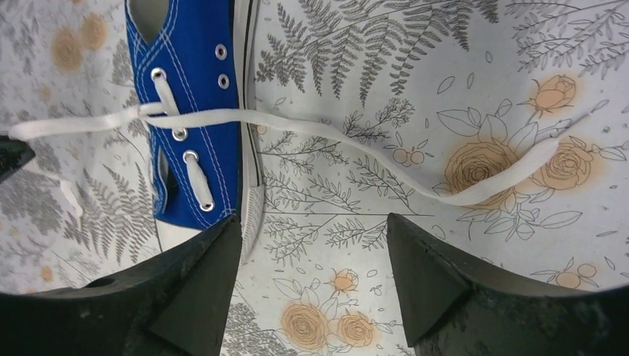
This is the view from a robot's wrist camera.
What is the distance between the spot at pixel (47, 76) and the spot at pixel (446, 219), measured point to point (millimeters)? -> 384 mm
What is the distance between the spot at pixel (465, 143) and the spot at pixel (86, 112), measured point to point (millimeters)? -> 329 mm
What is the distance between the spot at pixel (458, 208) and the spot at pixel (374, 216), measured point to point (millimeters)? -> 53 mm
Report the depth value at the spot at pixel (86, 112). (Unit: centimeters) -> 31.3 cm
